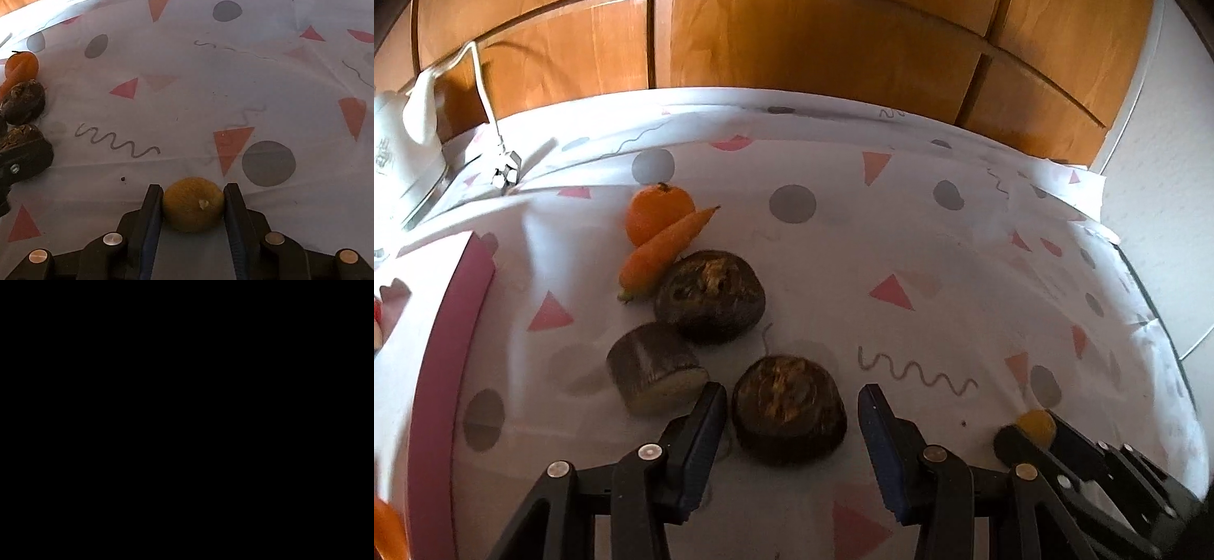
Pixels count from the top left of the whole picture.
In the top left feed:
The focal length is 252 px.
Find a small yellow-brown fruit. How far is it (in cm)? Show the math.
Location: (194, 209)
Opposite edges: (193, 176), (193, 233)
Span in the image = 233 − 176 = 57 px
Real span ≈ 2.5 cm
Depth = focal length × real span / span in the image = 252 × 2.5 / 57 = 11.1 cm
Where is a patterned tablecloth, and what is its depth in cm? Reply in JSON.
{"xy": [280, 85], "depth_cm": 16.9}
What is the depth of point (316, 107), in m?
0.150
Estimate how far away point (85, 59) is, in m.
0.226
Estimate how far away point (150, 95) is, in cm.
18.0
